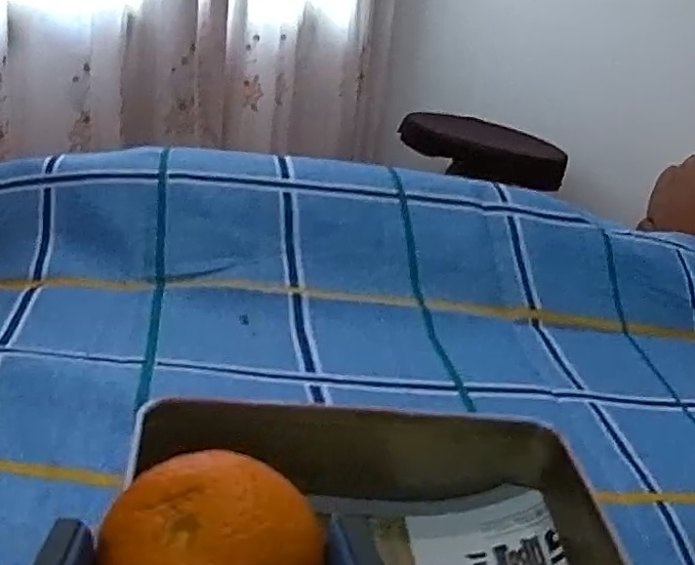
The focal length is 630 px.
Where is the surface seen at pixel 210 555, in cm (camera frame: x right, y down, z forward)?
(-2.2, 4.6, 9.7)

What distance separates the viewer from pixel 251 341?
318 mm

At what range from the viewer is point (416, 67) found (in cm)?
252.8

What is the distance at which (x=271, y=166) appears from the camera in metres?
0.41

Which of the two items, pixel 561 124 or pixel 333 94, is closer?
pixel 333 94

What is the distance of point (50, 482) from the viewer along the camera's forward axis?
0.20 meters

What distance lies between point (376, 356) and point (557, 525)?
144mm

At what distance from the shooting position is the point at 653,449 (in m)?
0.30

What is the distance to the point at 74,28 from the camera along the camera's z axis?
1.05 meters

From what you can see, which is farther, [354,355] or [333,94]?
[333,94]

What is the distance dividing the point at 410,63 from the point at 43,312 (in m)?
2.45

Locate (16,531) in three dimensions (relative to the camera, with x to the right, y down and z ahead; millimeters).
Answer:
(-108, 82, 175)

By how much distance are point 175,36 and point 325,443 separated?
1.25 metres

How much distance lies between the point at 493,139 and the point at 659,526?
1998 mm

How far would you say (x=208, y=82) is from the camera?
1.41m

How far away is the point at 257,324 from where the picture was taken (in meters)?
0.34

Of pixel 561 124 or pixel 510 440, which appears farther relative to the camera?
pixel 561 124

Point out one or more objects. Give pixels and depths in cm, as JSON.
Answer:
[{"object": "metal tray", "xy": [349, 439], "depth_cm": 21.0}]
